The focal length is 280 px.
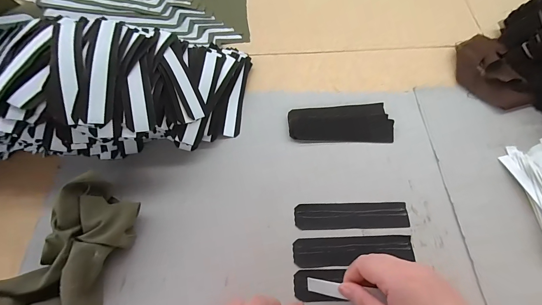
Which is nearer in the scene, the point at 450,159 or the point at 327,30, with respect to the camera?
the point at 450,159

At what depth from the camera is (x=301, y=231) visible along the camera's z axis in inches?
13.32

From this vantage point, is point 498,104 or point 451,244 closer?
point 451,244

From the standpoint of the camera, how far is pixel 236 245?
331 mm

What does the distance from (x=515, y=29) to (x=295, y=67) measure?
363 millimetres

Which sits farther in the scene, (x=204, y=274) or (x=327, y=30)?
(x=327, y=30)

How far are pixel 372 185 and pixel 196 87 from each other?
26.8 centimetres

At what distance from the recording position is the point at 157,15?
500 mm

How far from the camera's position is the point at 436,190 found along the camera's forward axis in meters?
0.360

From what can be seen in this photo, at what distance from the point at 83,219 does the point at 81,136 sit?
0.308 feet

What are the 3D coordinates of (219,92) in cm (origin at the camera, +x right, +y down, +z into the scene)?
(-7.3, -8.6, 39.1)

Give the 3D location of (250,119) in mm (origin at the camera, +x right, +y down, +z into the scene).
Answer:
(-31, -49, 408)

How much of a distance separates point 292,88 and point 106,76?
0.250 metres

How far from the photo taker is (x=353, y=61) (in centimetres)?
46.2

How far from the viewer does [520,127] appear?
397 millimetres

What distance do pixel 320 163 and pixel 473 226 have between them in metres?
0.198

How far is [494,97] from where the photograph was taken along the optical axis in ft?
1.381

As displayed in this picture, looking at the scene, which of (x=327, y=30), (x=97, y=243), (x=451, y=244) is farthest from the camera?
(x=327, y=30)

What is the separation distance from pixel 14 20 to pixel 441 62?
2.064 feet

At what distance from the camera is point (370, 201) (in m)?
0.358

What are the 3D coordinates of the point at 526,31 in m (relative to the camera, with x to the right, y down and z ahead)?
(0.402, -0.191, 0.434)

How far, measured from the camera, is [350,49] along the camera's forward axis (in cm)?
47.2

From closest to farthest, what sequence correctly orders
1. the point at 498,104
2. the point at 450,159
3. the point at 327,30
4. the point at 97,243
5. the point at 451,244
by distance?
the point at 97,243, the point at 451,244, the point at 450,159, the point at 498,104, the point at 327,30
